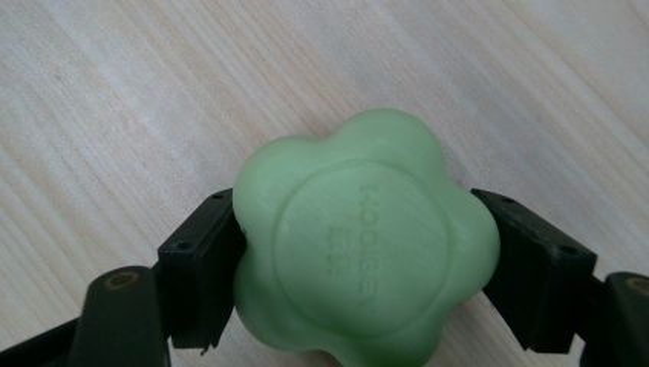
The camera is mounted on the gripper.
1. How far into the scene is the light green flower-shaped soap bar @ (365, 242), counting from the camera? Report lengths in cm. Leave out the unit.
6.6
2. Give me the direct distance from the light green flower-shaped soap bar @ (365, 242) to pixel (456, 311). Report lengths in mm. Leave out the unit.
63
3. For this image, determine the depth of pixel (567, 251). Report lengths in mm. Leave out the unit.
66
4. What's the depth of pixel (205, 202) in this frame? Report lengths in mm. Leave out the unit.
83
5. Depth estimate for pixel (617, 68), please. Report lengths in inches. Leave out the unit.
4.2
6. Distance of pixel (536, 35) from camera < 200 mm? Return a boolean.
true
